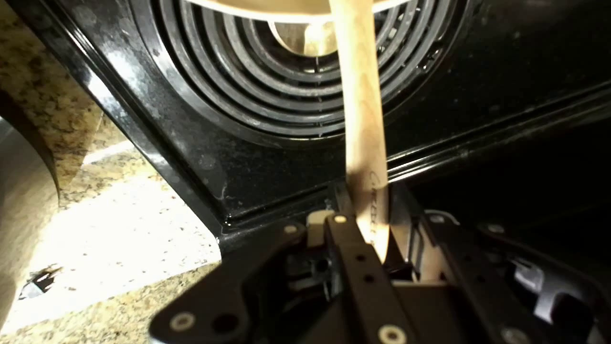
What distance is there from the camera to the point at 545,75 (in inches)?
11.90

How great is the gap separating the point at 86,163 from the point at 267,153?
0.609 ft

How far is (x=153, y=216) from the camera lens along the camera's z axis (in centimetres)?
40.6

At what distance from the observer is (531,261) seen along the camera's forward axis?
4.15 inches

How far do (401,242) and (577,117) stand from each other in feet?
0.92

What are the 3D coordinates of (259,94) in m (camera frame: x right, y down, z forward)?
(-0.035, -0.057, 0.253)

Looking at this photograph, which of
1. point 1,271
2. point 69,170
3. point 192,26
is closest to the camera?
point 192,26

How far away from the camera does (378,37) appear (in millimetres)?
241

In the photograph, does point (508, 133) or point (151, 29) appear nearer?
point (151, 29)

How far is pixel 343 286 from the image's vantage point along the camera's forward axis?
0.09 meters

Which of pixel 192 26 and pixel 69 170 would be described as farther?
pixel 69 170

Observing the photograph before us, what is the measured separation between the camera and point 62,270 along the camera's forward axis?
0.44m

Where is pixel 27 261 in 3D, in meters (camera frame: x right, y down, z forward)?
(-0.220, 0.070, 0.275)

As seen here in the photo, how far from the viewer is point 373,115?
0.509 ft

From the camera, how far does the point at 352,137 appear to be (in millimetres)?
158

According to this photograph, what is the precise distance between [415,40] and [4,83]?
12.67 inches

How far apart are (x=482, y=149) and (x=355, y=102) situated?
221 millimetres

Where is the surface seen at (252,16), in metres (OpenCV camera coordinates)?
(-0.026, -0.074, 0.166)

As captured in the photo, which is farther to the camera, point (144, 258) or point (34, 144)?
point (144, 258)

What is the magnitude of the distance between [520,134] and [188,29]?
29.5 centimetres

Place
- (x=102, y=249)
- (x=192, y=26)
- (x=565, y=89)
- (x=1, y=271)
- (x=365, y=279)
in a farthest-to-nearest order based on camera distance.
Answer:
(x=102, y=249) > (x=565, y=89) > (x=1, y=271) > (x=192, y=26) > (x=365, y=279)

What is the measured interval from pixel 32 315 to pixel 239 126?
1.491 ft

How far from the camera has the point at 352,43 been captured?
15.6cm
